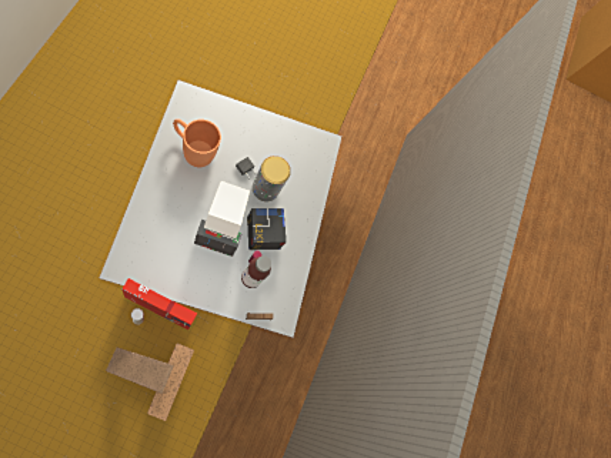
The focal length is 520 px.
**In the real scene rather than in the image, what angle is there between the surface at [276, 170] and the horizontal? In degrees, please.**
0

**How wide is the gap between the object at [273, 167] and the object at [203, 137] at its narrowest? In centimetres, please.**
10

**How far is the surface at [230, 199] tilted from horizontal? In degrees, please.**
40

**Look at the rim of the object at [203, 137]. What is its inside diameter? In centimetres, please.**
8

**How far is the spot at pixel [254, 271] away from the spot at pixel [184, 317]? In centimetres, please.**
16

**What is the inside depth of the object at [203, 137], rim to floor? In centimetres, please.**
9

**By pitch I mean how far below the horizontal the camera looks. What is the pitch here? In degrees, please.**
67

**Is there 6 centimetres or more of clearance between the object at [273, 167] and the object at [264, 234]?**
No

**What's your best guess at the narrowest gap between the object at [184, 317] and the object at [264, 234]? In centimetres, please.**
19

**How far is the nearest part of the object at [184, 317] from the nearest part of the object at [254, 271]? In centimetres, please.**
13

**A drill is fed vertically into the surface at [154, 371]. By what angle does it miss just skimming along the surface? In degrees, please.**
36

